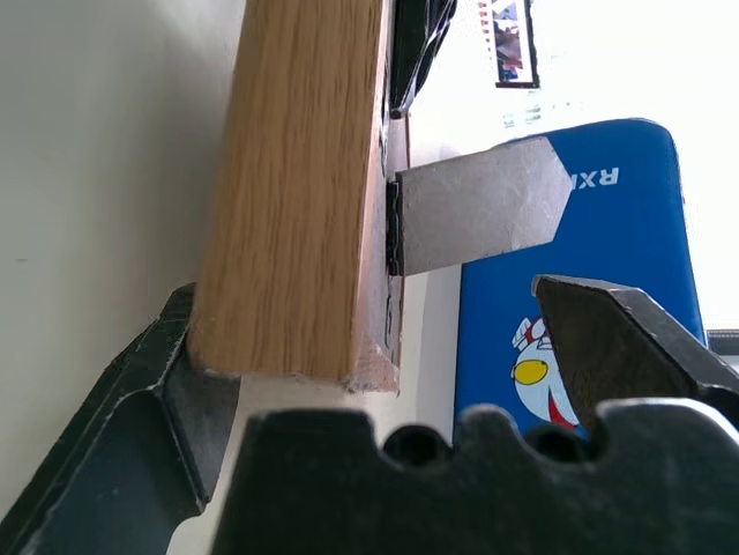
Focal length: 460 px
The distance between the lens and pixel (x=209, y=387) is 6.9 centimeters.
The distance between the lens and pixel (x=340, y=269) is 6.3 centimeters.
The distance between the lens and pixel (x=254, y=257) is 6.4 centimeters.
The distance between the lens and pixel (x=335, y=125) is 6.8 centimeters.
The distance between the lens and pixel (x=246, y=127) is 6.8 centimeters.
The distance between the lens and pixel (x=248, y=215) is 6.5 centimeters.
